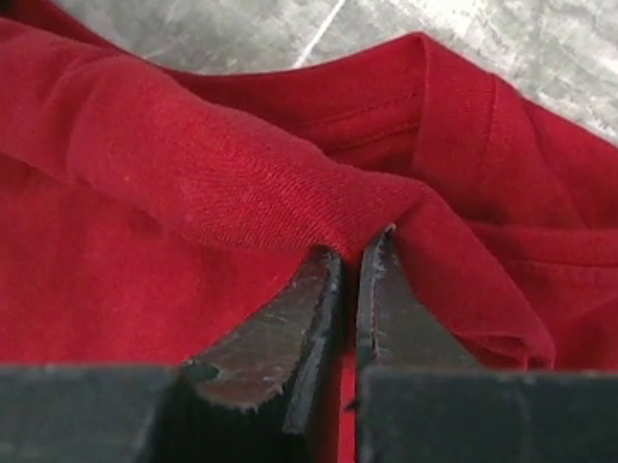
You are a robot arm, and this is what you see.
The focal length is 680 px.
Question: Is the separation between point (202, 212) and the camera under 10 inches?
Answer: yes

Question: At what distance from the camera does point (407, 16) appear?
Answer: From where the picture was taken, point (407, 16) is about 18.9 centimetres away.

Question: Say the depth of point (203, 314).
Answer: The estimated depth of point (203, 314) from the camera is 20.6 centimetres.

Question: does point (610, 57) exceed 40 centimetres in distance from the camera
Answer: no

